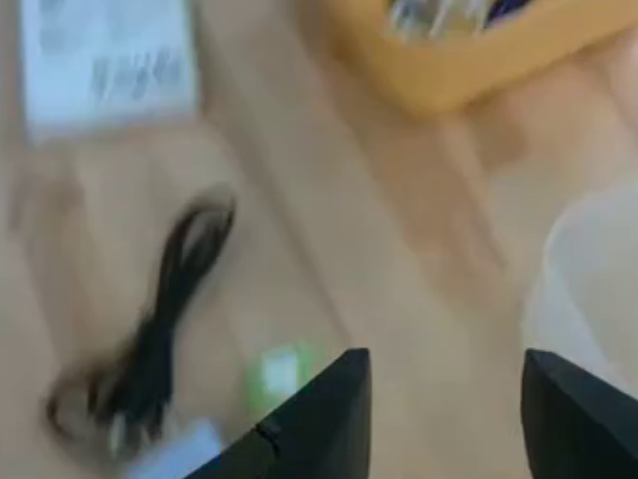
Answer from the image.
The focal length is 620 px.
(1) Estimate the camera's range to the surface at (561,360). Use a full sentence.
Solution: The estimated depth of the surface at (561,360) from the camera is 0.095 meters.
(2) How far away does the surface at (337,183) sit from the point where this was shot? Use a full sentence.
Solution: The camera is separated from the surface at (337,183) by 0.310 meters.
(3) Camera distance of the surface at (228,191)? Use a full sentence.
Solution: The distance between the camera and the surface at (228,191) comes out to 0.312 meters.
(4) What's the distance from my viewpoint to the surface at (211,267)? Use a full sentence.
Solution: The surface at (211,267) has a depth from the camera of 0.297 meters.
